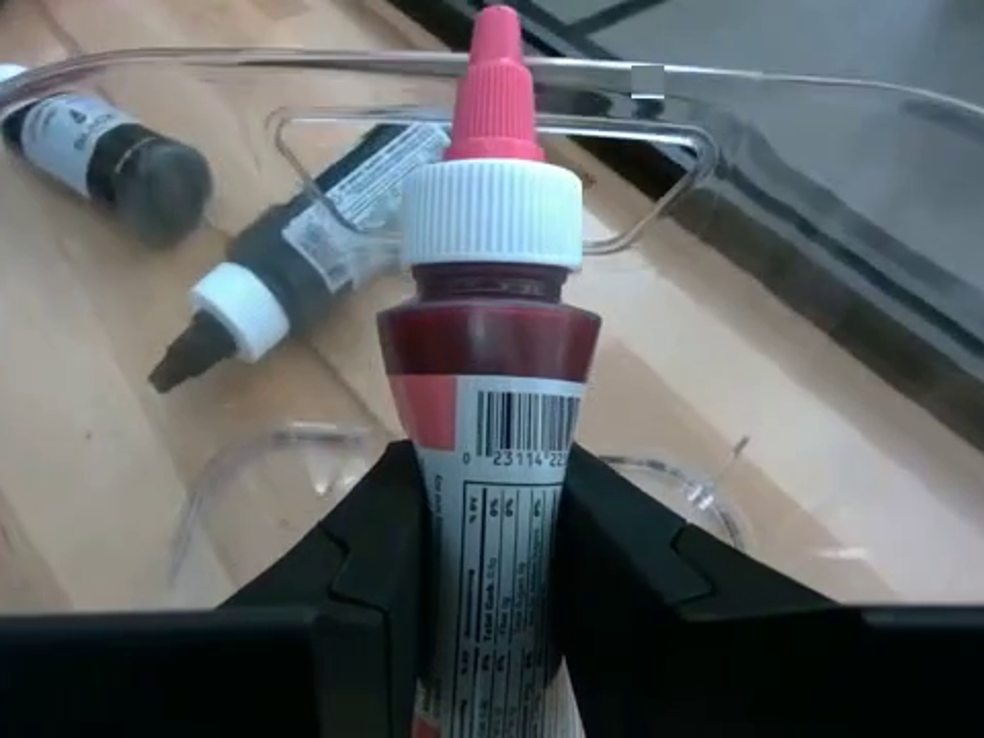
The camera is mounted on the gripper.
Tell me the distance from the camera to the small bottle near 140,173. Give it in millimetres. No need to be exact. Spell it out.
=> two hundred nine millimetres
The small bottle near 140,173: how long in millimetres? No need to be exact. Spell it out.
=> sixty-seven millimetres
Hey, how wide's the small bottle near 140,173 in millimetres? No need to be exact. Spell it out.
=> thirty millimetres
